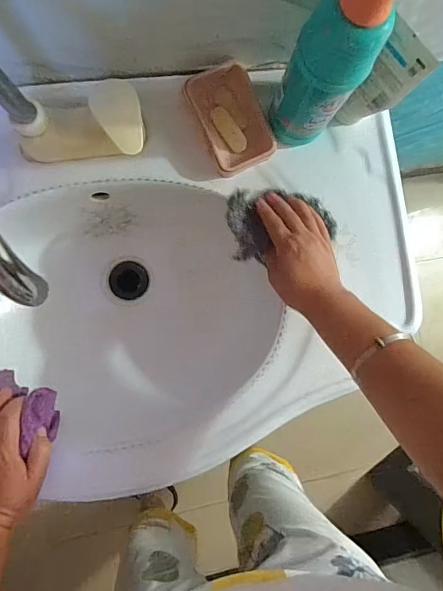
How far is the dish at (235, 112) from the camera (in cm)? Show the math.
Opposite edges: (209, 69), (251, 166)
True span ≈ 12.7 cm
Span in pixels = √((251 - 209)² + (166 - 69)²) = 106 px
Focal length ≈ 400 px
Depth = focal length · true span / span in pixels = 400 · 12.7 / 106 = 47.9 cm
